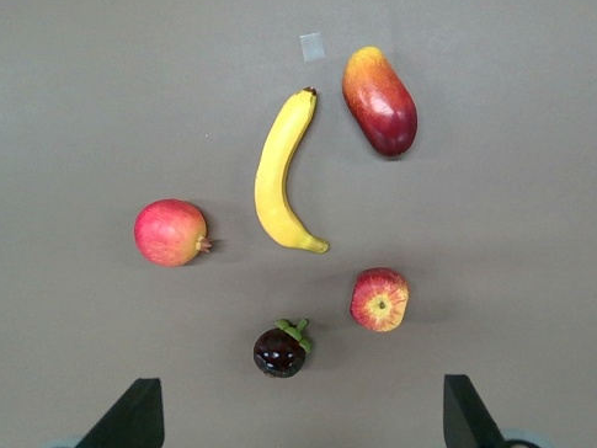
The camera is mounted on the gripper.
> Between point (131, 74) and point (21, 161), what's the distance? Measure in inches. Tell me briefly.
About 7.0 in apart.
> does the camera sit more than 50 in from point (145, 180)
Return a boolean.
false
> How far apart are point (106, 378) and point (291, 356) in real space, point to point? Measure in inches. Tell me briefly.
About 10.4 in apart.
